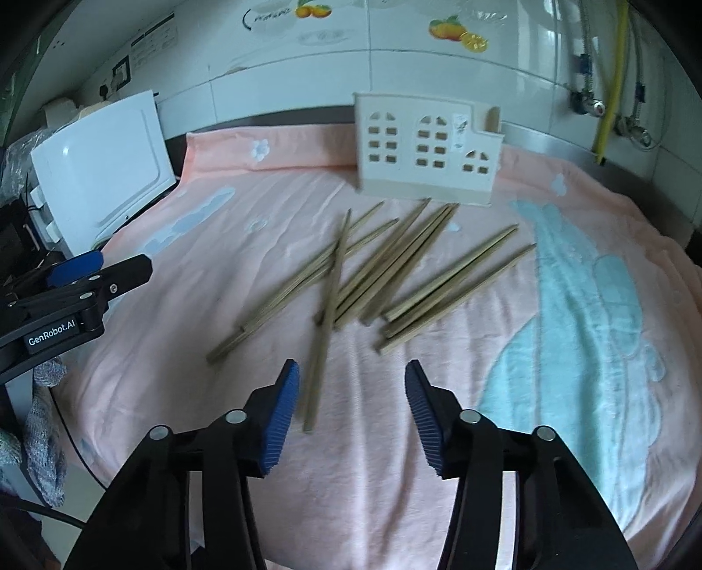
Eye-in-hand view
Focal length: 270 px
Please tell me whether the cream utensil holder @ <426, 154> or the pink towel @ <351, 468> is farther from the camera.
cream utensil holder
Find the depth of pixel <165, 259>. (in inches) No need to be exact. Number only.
11
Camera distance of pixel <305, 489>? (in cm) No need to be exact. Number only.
12
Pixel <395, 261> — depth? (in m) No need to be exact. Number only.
0.24
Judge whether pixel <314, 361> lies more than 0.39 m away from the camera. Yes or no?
no
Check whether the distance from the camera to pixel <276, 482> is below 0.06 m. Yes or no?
no
